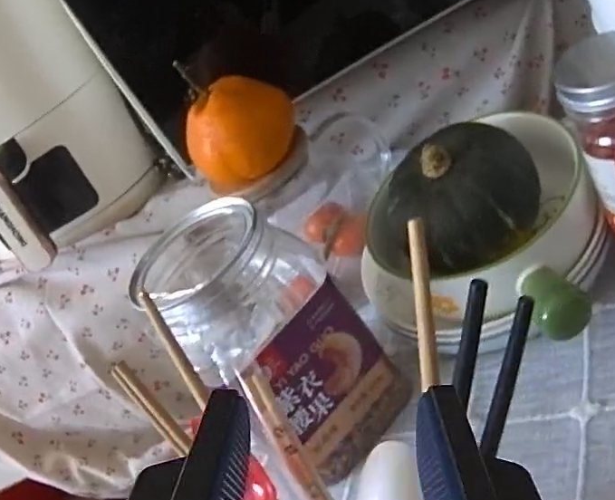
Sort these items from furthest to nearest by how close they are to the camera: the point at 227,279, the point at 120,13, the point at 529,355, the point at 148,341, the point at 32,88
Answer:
the point at 148,341, the point at 32,88, the point at 120,13, the point at 529,355, the point at 227,279

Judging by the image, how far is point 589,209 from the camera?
370mm

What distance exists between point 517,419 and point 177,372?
0.435 metres

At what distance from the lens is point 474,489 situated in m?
0.086

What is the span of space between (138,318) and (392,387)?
0.329 metres

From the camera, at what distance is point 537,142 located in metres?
0.417

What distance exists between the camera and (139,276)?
15.07 inches

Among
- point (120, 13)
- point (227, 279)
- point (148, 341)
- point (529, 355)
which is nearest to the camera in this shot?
point (227, 279)

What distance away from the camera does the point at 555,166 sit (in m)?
0.396

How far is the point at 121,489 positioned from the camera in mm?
732

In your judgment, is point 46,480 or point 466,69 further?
point 46,480

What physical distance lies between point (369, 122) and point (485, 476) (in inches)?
21.37

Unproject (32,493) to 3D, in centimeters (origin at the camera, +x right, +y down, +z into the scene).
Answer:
(-45.7, 40.5, 98.7)

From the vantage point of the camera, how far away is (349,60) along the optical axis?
56.4 centimetres

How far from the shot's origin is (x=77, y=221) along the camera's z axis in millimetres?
661

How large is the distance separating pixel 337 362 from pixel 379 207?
0.366ft

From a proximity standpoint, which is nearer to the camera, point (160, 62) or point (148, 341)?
point (160, 62)

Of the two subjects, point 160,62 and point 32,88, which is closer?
point 160,62

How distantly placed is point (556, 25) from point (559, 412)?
16.14 inches

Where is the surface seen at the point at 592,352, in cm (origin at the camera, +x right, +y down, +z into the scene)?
(16.8, 6.2, 36.6)

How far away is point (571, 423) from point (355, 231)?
257 millimetres

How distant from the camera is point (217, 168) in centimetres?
45.8

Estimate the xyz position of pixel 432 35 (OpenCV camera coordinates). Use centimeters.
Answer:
(11.7, -20.1, 59.7)
